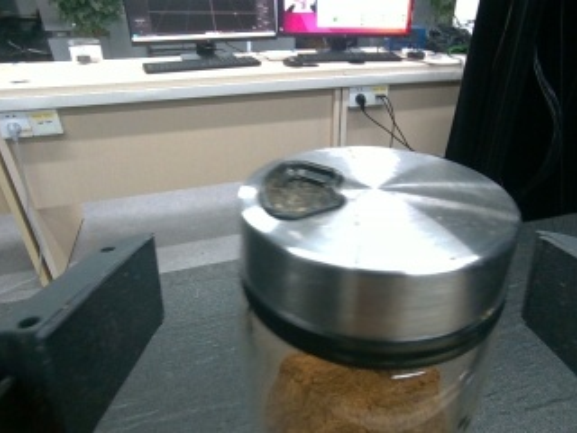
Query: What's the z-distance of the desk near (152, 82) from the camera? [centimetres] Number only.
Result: 133.5
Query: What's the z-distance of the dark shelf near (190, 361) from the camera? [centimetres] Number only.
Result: 44.9
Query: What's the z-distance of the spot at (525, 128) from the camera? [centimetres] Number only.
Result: 120.2
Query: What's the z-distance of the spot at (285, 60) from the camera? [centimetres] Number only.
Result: 149.3
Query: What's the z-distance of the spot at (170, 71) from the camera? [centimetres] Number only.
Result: 142.0
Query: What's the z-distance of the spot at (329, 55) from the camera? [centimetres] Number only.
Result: 158.0
